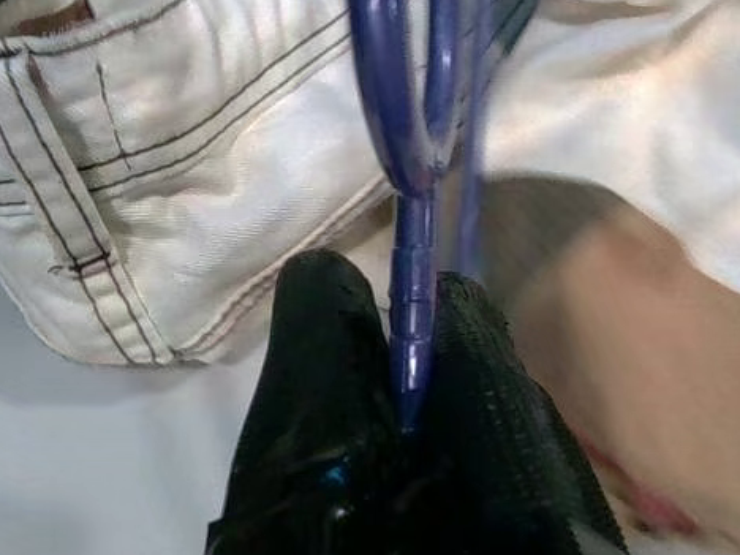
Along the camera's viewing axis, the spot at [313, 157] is 174 mm out.
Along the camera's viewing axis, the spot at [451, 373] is 69 mm out.
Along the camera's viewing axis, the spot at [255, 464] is 62 mm out.
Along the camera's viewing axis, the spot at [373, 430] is 61 mm out.
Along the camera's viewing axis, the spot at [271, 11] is 180 mm out.
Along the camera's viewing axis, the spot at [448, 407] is 67 mm out.
